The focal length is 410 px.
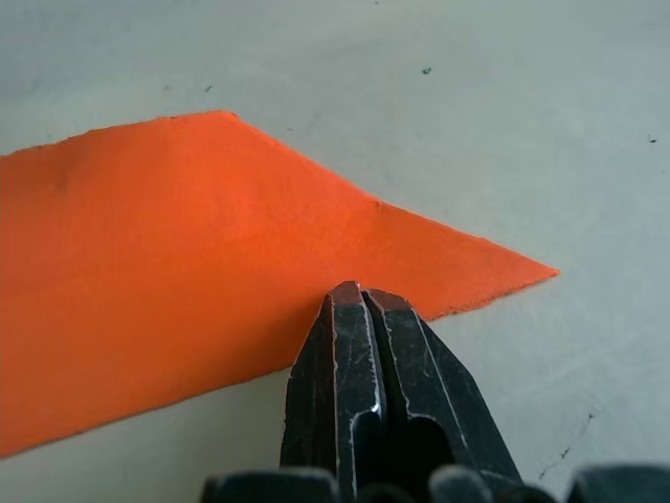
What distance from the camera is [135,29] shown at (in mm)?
182

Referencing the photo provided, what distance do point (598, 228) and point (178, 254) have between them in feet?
0.399

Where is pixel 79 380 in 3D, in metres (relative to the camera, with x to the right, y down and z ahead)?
(-0.060, 0.030, 0.094)

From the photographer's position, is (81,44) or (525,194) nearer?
(525,194)

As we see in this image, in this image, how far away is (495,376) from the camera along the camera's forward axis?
0.327 feet

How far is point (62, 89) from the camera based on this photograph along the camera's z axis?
0.529 feet

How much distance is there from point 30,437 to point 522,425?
0.111 meters

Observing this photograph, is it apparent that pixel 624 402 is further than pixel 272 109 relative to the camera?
No

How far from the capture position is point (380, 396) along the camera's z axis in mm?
61

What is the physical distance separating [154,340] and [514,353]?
3.51 inches

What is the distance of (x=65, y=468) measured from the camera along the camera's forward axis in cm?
8.9

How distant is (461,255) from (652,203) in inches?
2.69

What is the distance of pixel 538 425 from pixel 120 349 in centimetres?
10.0

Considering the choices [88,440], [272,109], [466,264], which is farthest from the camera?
[272,109]

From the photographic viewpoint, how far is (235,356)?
0.098 metres

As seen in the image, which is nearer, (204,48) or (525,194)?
(525,194)

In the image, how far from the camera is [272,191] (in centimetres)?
12.4

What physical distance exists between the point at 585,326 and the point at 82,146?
156mm

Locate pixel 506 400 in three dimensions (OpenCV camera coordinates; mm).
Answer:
(40, 36, 97)

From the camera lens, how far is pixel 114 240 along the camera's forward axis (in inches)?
4.29

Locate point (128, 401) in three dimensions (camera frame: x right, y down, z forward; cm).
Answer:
(-4.7, 3.5, 9.3)

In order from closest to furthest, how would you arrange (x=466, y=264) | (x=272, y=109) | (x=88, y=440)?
(x=88, y=440) < (x=466, y=264) < (x=272, y=109)

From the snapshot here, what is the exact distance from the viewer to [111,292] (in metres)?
0.104
